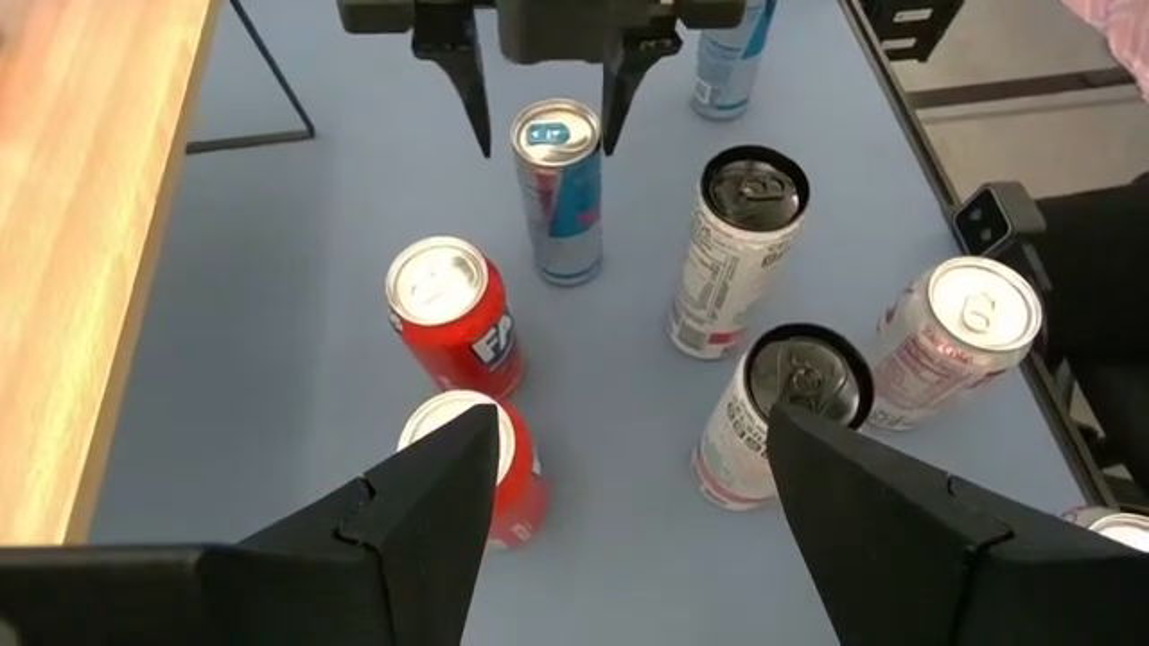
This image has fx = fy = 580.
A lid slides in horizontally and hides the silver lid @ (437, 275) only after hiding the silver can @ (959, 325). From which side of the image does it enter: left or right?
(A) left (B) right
(B) right

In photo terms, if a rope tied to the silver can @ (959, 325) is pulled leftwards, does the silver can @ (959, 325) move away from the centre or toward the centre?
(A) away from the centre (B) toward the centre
(B) toward the centre

